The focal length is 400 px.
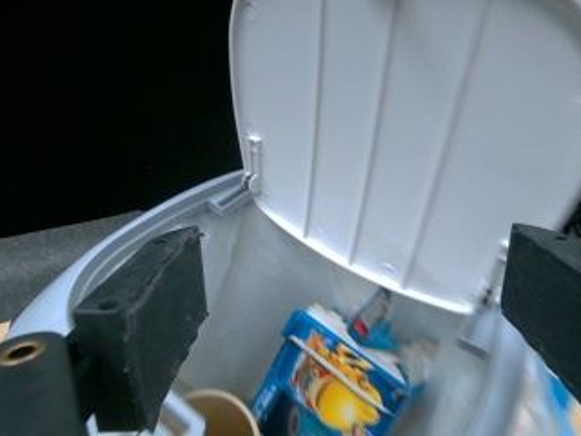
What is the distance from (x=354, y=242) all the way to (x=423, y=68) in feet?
0.317

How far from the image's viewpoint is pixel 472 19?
0.432 ft

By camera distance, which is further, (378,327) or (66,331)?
(378,327)

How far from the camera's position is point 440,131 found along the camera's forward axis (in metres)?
0.157

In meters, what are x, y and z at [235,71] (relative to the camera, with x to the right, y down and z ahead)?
(-0.029, -0.078, 0.212)

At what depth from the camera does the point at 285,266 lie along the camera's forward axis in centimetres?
25.7

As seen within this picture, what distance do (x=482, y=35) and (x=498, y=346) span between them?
11.6 cm

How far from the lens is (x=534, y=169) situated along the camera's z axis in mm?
139

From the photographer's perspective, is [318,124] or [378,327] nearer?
[318,124]

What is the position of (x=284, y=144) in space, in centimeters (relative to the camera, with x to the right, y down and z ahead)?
(-0.3, -4.0, 21.5)

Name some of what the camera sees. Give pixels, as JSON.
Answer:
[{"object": "brown paper cup", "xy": [218, 411]}]

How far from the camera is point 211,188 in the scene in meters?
0.234

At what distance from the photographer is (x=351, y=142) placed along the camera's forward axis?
18.7cm

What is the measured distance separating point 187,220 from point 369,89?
0.402 ft

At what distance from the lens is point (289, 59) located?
188 mm

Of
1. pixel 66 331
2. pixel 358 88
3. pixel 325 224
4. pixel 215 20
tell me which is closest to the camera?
pixel 66 331

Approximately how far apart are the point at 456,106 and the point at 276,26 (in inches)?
3.59

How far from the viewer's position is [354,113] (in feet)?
0.586
